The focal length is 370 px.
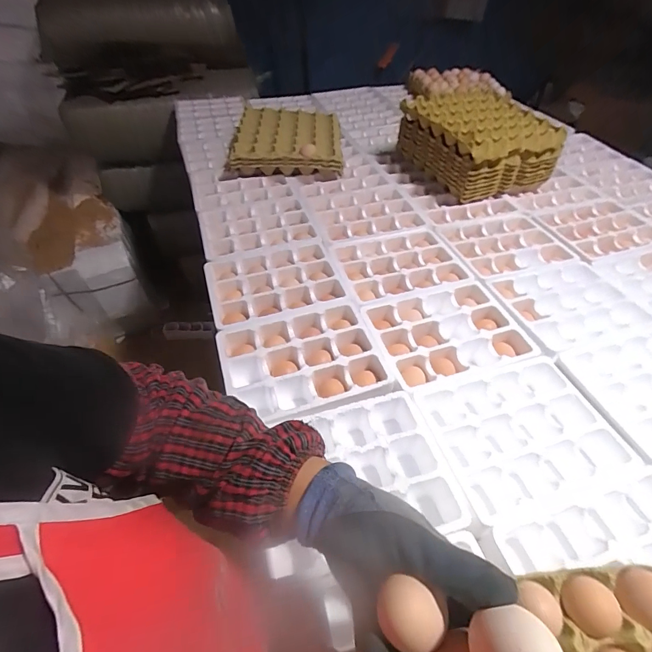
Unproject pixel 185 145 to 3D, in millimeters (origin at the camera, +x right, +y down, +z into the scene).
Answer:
(-415, -534, 1093)

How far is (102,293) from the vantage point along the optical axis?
166.1cm

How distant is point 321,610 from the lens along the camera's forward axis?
0.371 metres

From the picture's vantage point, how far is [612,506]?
44.1 cm

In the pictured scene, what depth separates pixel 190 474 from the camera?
1.024 ft

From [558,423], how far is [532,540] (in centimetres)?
15.7

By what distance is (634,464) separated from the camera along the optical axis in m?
0.477

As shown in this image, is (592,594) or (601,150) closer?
(592,594)

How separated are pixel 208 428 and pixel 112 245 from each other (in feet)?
5.187

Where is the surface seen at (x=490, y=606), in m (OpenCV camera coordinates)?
(0.088, 0.150, 0.198)

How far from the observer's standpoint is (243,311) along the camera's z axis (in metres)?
0.668

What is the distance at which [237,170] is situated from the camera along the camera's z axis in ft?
3.240

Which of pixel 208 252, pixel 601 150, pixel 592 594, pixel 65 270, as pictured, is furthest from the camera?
pixel 65 270

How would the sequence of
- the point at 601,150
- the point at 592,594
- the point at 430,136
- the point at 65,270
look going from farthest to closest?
the point at 65,270
the point at 601,150
the point at 430,136
the point at 592,594

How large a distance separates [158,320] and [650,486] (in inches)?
72.69

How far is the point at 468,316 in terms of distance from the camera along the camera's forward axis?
2.140 feet

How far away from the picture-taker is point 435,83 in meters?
1.548

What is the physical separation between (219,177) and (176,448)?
87.8cm

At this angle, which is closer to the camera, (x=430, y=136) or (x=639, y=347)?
(x=639, y=347)

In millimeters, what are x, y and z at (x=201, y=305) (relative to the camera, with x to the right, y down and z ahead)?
(-637, -105, 1884)

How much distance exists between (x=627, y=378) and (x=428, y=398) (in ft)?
1.021

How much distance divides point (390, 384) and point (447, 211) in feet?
1.839

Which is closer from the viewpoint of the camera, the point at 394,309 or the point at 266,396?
the point at 266,396
